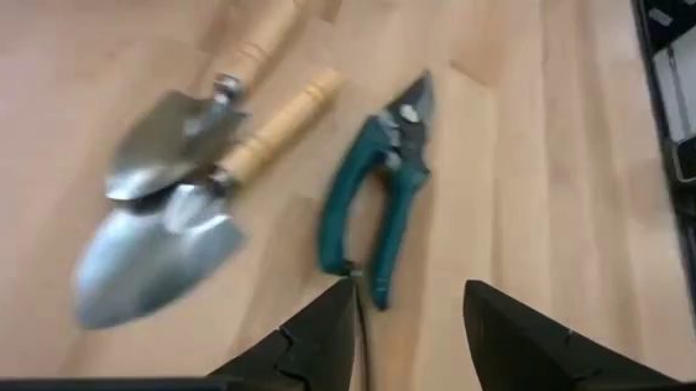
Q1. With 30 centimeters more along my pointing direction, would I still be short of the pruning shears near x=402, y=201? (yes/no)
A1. No.

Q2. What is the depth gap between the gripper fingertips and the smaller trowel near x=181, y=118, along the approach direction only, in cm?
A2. The forward distance from the fingertips along the gripper's axis to the smaller trowel near x=181, y=118 is 9.7 centimeters.

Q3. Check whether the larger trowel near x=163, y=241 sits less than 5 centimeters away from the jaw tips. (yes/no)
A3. No.

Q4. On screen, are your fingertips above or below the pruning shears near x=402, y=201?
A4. In the photo, the fingertips are below the pruning shears near x=402, y=201.

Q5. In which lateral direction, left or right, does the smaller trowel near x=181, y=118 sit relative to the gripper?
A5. The lateral correction needed for the smaller trowel near x=181, y=118 is to the left.

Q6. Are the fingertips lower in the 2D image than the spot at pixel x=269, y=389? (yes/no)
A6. No.

